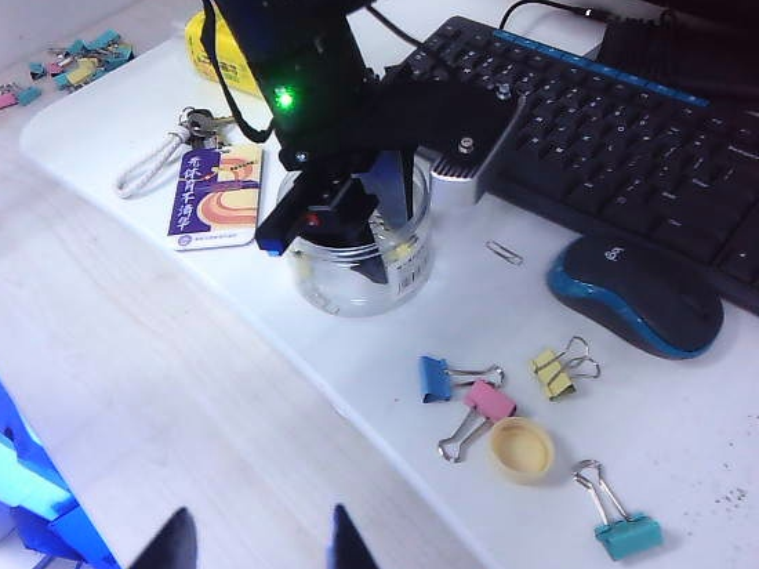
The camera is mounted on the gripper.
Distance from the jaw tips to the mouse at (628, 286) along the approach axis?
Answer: 24.2 centimetres
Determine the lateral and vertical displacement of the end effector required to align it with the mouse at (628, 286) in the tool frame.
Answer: right: 17.6 centimetres; down: 11.3 centimetres
